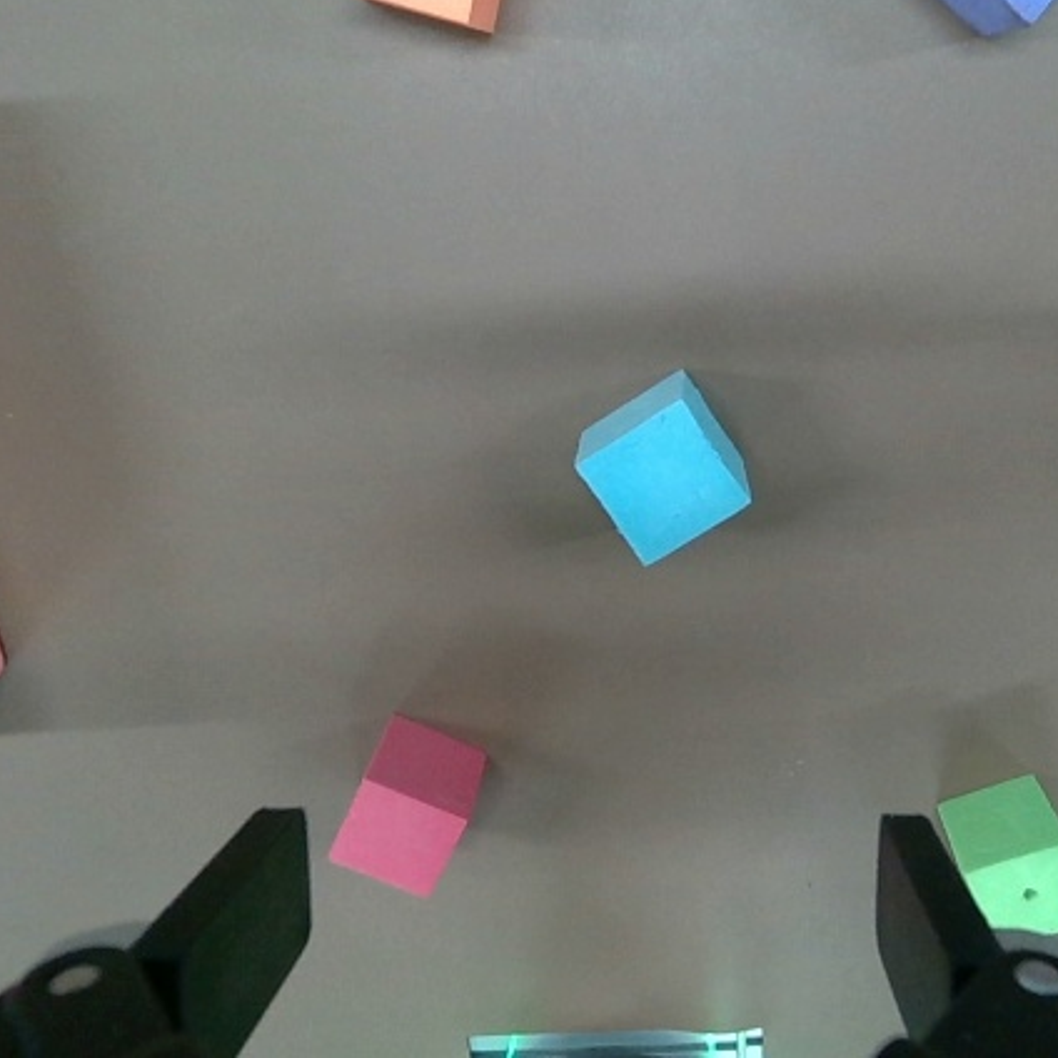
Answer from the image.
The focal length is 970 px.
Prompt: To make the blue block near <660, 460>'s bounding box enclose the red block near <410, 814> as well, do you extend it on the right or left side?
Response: left

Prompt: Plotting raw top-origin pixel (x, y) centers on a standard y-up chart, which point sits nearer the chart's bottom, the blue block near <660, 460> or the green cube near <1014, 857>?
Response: the blue block

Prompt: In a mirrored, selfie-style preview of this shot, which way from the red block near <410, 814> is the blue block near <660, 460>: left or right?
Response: left

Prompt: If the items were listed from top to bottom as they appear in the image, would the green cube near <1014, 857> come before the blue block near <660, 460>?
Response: no

